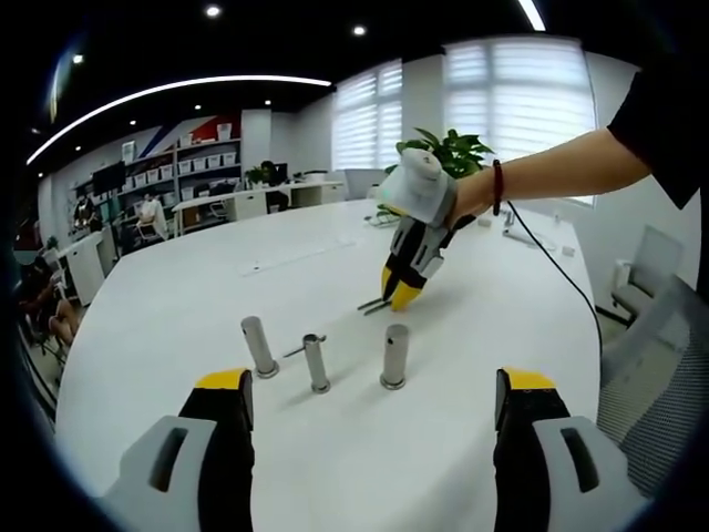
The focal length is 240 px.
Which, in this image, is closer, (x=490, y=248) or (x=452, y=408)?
(x=452, y=408)

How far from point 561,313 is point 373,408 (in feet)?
1.14

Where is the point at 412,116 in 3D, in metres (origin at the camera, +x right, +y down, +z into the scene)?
(0.600, -2.070, 2.673)

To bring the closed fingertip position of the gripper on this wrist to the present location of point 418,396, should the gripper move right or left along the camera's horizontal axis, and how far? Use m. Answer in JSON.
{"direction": "right", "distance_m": 0.043}

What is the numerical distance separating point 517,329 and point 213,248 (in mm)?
738

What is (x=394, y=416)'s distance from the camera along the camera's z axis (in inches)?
6.83

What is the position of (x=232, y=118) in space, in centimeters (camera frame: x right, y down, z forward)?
(-320.1, -353.5, 395.1)

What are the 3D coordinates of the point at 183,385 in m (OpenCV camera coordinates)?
(-0.201, 0.126, 0.171)

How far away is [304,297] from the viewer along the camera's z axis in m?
0.35

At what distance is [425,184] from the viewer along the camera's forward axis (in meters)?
0.22

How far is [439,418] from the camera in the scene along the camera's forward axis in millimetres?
168

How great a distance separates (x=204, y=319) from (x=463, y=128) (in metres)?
2.89

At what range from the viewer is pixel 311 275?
0.43 metres

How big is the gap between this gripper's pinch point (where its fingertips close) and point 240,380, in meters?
0.07

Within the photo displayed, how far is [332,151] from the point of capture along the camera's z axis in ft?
14.23

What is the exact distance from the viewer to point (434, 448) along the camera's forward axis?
0.461 feet

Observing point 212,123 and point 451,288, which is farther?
point 212,123

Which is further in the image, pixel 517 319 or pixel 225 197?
pixel 225 197

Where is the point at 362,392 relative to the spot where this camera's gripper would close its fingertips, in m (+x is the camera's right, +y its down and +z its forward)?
(-0.009, 0.058, 0.083)

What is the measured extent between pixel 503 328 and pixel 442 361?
11.6 cm

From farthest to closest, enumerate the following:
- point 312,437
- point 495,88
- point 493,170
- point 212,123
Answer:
point 212,123, point 495,88, point 493,170, point 312,437

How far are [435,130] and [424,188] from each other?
2.90 metres

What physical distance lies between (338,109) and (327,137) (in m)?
0.70

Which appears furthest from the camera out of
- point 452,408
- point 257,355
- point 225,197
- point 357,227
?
point 225,197

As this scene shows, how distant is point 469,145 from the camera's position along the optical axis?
0.70 metres

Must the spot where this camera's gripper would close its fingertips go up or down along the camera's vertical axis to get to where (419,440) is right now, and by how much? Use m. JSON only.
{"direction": "down", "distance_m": 0.080}

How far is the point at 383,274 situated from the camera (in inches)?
13.16
